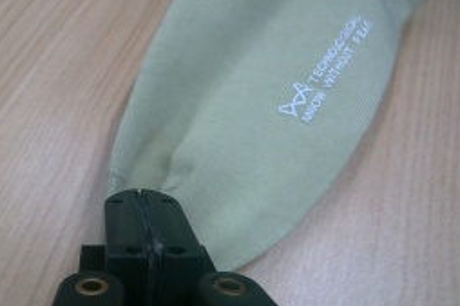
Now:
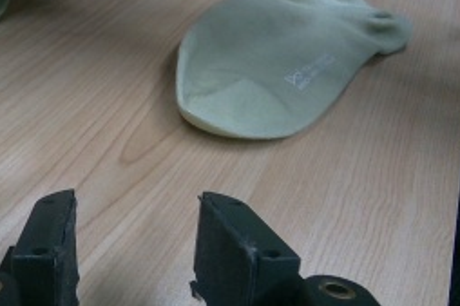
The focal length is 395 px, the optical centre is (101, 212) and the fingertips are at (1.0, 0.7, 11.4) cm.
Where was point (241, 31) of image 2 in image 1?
[209, 50]
